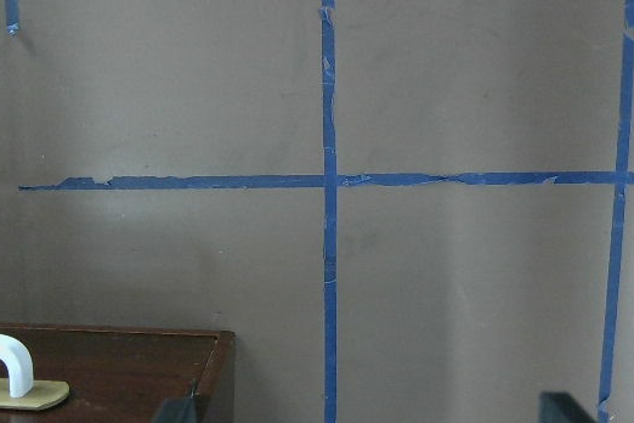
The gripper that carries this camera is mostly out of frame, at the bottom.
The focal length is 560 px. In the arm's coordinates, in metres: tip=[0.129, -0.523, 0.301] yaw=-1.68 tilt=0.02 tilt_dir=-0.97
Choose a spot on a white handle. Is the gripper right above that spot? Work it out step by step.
White handle: pixel (0, 347)
Spot straight below the gripper: (332, 244)
Gap right in the picture ≈ -0.185 m
Gap up in the picture ≈ -0.026 m
Picture right, in the arm's axes = (cos(yaw), sin(yaw)) = (cos(-1.68), sin(-1.68)) = (-0.109, -0.994)
Picture up, in the arm's axes = (-sin(yaw), cos(yaw)) = (0.994, -0.109)
Move = gap right × picture right + gap up × picture up = -0.185 × (-0.109, -0.994) + (-0.026) × (0.994, -0.109) = (-0.006, 0.187) m
Goal = tip + move = (0.129, -0.523) + (-0.006, 0.187) = (0.123, -0.336) m
Distance to move = √((-0.006)² + 0.187²) = 0.187 m
Lined up (within 0.02 m)? 0.187 ≥ 0.02, so no
